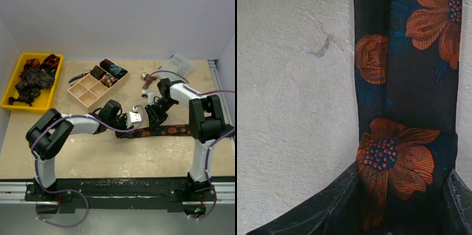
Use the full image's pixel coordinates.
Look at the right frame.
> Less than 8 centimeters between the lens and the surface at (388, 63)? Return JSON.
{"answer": false}
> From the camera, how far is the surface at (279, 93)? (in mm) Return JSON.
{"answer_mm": 167}
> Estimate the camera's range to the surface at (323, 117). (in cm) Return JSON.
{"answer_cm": 16.3}
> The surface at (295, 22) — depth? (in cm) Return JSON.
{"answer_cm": 16.9}
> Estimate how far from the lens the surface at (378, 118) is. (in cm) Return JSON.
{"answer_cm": 14.8}
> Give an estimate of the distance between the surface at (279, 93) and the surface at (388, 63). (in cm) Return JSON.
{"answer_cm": 5.4}
